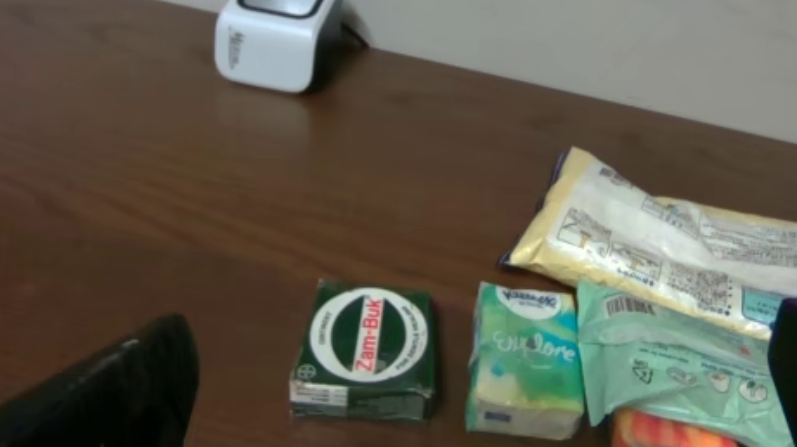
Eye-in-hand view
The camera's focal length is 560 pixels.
> the green Zam-Buk box how wide
Give it in cm. Round it. Number only.
6
> Who's farther from the camera here, the large pale packet or the green Zam-Buk box?
large pale packet
